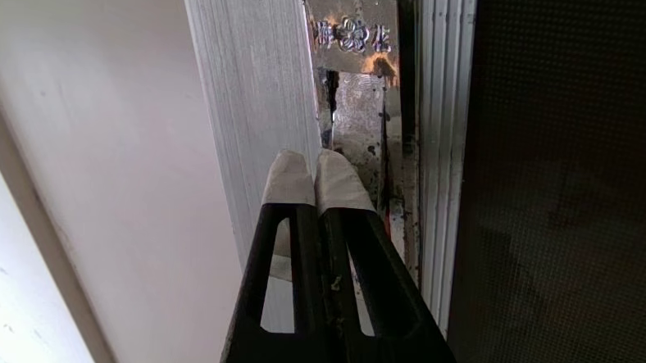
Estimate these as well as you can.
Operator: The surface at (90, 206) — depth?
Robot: 69.0 centimeters
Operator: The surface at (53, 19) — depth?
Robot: 51.5 centimeters
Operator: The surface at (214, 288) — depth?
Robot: 63.3 centimeters
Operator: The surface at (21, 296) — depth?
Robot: 99.7 centimeters
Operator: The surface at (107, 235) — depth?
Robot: 70.9 centimeters
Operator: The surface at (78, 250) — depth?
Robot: 80.0 centimeters
